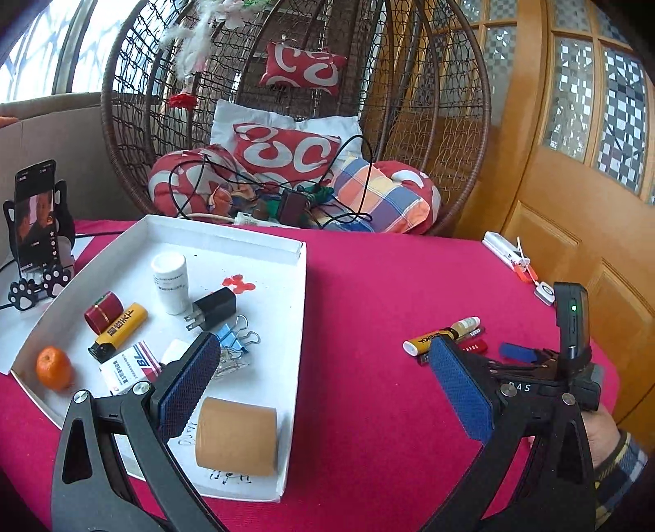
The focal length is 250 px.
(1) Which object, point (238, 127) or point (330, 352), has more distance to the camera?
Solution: point (238, 127)
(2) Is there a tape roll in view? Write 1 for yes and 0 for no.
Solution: 1
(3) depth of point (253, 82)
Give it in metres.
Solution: 0.752
